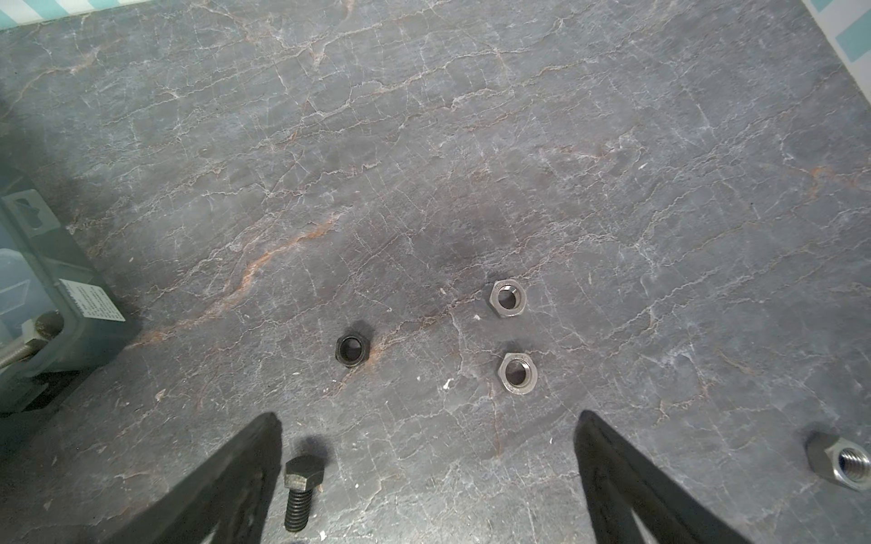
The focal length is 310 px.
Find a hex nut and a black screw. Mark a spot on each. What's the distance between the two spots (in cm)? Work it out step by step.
Hex nut: at (509, 289), depth ≈ 21.7 cm
Black screw: at (304, 469), depth ≈ 18.2 cm
Offset in the image plane ≈ 16.4 cm
Depth offset = 21.7 − 18.2 = 3.5 cm
Distance = √(offset in the image plane² + depth offset²) = √(16.4² + 3.5²) = 16.8 cm
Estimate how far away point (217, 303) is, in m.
0.23
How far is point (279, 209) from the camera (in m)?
0.25
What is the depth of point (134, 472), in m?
0.20
